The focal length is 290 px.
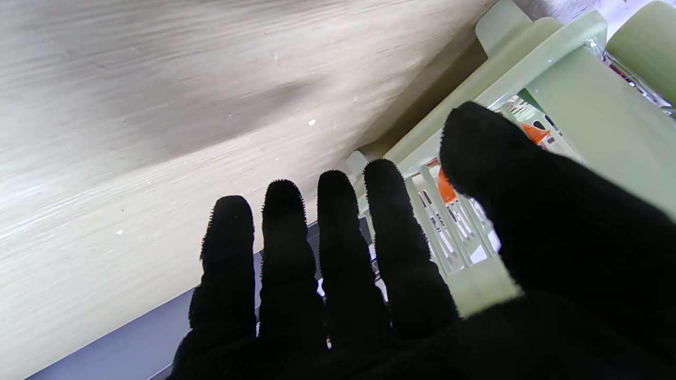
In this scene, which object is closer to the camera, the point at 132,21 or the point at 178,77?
the point at 132,21

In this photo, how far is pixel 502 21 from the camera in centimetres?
21.2

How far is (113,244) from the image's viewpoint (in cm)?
20.9

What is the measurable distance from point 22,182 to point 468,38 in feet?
0.961

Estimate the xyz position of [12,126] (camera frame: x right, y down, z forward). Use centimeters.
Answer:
(-11.5, -2.1, 9.9)

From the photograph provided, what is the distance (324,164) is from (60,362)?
50.6 centimetres

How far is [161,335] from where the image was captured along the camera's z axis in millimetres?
466

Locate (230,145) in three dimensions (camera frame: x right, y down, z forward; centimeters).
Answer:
(-7.1, -2.6, 18.3)

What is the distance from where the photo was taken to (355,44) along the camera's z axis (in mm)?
164

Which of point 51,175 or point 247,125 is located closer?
point 51,175

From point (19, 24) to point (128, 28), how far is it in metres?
0.026

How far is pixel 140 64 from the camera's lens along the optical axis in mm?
105

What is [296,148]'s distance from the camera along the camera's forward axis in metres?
0.240

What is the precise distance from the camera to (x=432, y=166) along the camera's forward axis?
0.264 m

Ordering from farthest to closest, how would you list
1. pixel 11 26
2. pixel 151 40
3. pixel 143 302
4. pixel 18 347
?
pixel 143 302 > pixel 18 347 > pixel 151 40 > pixel 11 26

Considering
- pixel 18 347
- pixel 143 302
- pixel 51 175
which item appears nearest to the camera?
pixel 51 175

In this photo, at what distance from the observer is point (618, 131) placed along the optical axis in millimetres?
162

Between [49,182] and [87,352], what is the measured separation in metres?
0.469

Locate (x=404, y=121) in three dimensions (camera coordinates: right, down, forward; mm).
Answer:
(71, -76, 331)

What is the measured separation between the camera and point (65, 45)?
8.7 cm

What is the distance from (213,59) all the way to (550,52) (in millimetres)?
194

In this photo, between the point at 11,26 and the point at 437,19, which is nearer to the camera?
the point at 11,26

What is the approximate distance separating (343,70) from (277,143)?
0.072m
